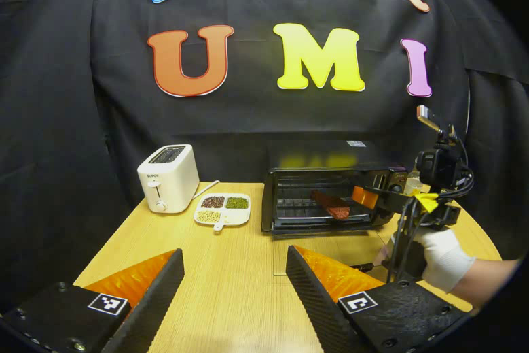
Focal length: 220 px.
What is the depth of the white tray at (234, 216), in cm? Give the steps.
True size ≈ 14.8 cm
Edges: (194, 211), (249, 211)
Apparent size = 249 - 194 = 55 px
Depth = focal length × true size / apparent size = 220 × 14.8 / 55 = 59.2 cm
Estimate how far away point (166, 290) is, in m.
0.101
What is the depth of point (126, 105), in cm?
68.7
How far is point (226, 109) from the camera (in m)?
0.729
